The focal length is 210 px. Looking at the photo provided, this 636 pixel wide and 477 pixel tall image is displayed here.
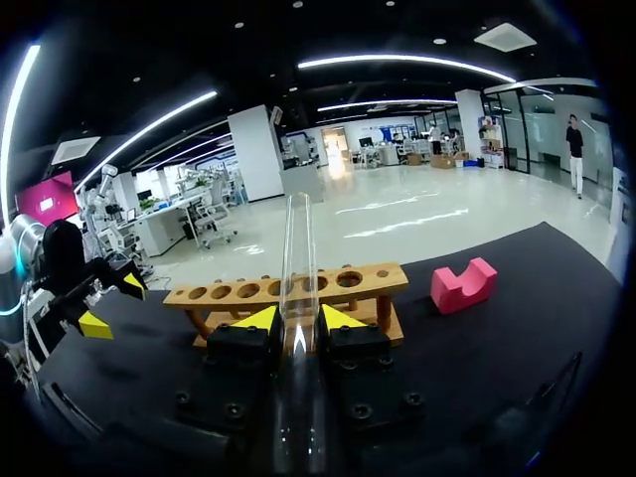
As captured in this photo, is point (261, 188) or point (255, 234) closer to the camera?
point (255, 234)

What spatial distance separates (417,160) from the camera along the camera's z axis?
206.85 inches

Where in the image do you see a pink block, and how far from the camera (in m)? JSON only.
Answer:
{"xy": [462, 286], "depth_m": 0.188}

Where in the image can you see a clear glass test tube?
(296,249)

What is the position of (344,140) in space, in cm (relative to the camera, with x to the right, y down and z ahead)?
(108.2, -250.6, 535.7)

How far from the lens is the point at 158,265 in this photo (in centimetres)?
260.0

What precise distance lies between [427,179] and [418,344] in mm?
4628

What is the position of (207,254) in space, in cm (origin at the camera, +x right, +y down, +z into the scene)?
(-134.5, 32.4, 266.4)

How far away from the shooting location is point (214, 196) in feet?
10.149

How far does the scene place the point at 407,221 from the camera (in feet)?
7.973

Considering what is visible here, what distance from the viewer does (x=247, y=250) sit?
8.316 ft

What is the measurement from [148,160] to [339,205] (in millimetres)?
6010

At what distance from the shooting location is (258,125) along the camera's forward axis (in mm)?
4485

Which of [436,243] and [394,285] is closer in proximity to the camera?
[394,285]

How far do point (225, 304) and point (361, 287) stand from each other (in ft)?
0.377

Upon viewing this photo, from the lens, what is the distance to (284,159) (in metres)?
5.055

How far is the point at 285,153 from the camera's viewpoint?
5241 millimetres

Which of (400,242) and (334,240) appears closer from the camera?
(400,242)

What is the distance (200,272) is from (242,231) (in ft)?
4.016
